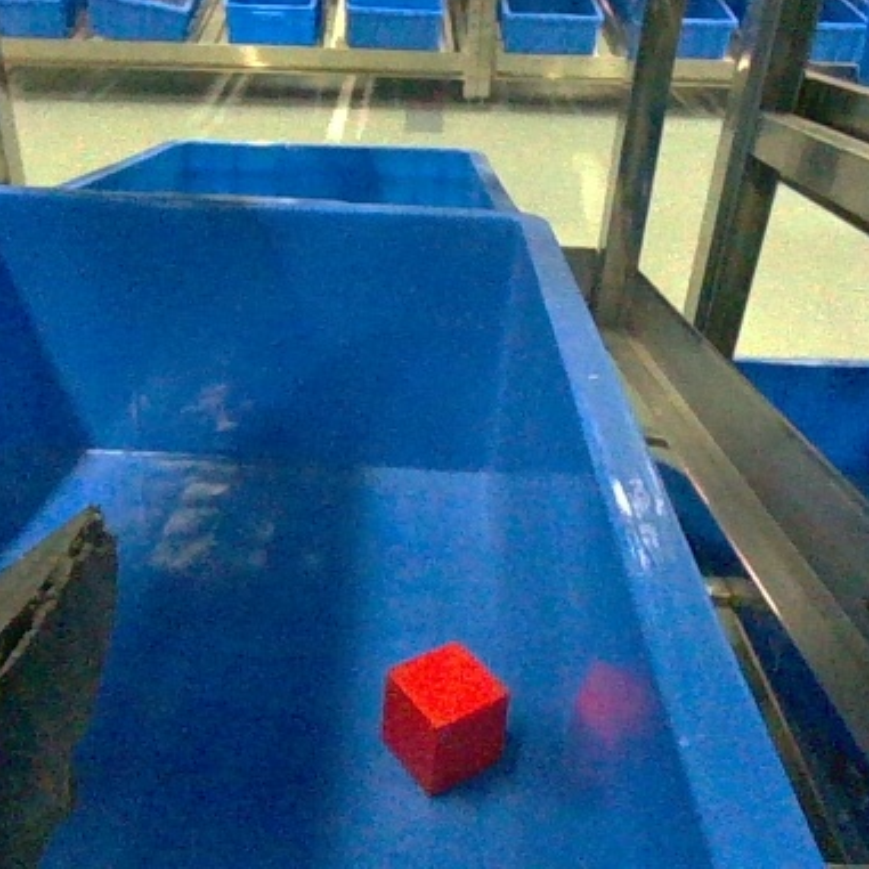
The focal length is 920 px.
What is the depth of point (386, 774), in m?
0.362
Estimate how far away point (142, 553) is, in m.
0.496
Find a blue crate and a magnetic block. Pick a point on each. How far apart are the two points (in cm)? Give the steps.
Blue crate: pixel (343, 482), depth ≈ 57.0 cm
Magnetic block: pixel (445, 708), depth ≈ 34.7 cm
Gap across the image ≈ 7.6 cm
Depth gap = 57.0 − 34.7 = 22.3 cm
Distance = √(gap across the image² + depth gap²) = √(7.6² + 22.3²) = 23.6 cm
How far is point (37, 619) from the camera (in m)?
0.080
